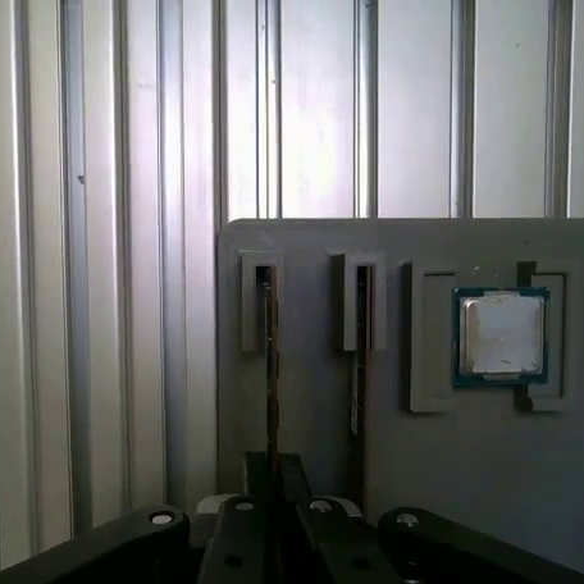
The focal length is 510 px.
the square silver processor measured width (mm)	32
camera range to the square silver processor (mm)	188
